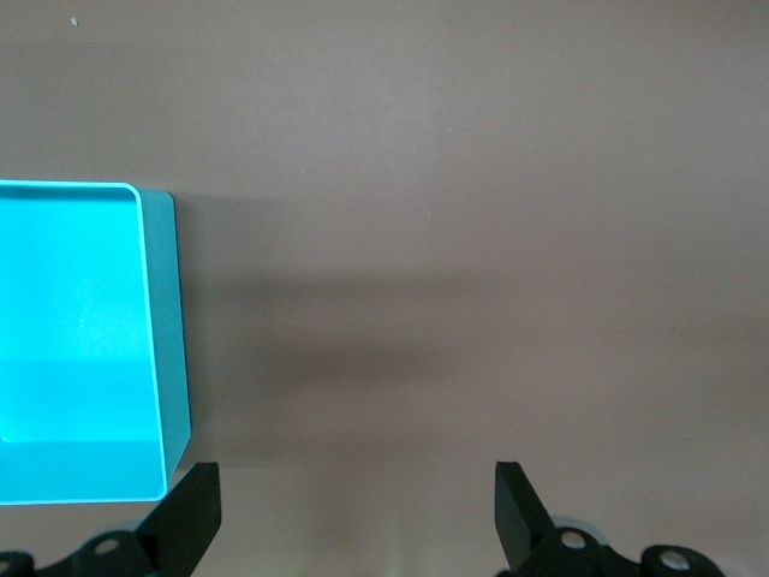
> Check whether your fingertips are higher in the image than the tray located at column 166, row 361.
no
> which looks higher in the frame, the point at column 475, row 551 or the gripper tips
the gripper tips
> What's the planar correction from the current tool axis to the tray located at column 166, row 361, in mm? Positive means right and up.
[-220, -35]
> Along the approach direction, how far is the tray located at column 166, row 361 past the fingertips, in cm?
31.3
